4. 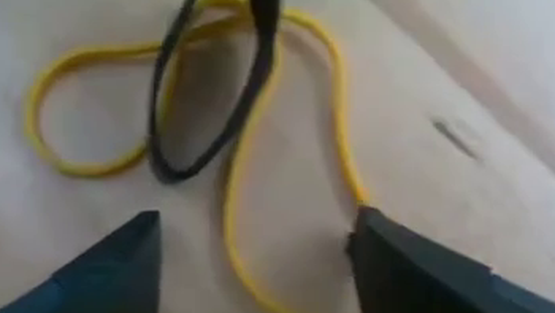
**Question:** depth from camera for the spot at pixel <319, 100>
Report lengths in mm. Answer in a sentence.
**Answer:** Measured from the camera, the spot at pixel <319, 100> is 128 millimeters away.

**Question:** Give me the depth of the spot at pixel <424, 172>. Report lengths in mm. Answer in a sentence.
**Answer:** From the viewpoint of this photo, the spot at pixel <424, 172> is 125 millimeters away.

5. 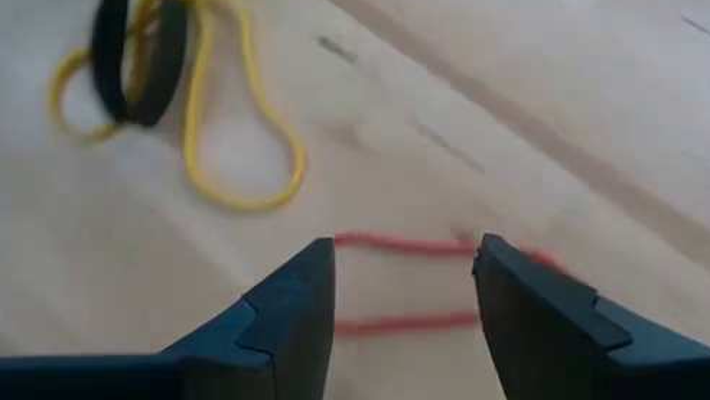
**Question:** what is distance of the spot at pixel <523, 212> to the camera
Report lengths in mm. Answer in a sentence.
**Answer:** Seen from the camera, the spot at pixel <523, 212> lies at a depth of 134 millimeters.

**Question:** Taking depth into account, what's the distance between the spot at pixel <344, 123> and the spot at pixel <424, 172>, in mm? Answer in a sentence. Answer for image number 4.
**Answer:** Between the spot at pixel <344, 123> and the spot at pixel <424, 172>, the distance is 21 millimeters.

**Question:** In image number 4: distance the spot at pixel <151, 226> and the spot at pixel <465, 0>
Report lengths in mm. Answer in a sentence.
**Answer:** The straight-line distance between the spot at pixel <151, 226> and the spot at pixel <465, 0> is 104 millimeters.

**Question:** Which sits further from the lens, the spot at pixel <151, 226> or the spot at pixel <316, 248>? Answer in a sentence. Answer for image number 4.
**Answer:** For the spot at pixel <316, 248> versus the spot at pixel <151, 226>, the deeper object is the spot at pixel <316, 248>.

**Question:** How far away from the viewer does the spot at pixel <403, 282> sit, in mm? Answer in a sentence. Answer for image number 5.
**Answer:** Measured from the camera, the spot at pixel <403, 282> is 137 millimeters away.

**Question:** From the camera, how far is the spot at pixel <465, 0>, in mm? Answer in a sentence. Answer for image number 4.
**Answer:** The spot at pixel <465, 0> lies at roughly 143 millimeters from the camera.

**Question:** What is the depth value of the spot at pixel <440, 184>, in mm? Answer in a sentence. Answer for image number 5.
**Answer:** Measured from the camera, the spot at pixel <440, 184> is 139 millimeters away.

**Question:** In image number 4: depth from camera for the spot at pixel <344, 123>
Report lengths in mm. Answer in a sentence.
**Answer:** Seen from the camera, the spot at pixel <344, 123> lies at a depth of 126 millimeters.

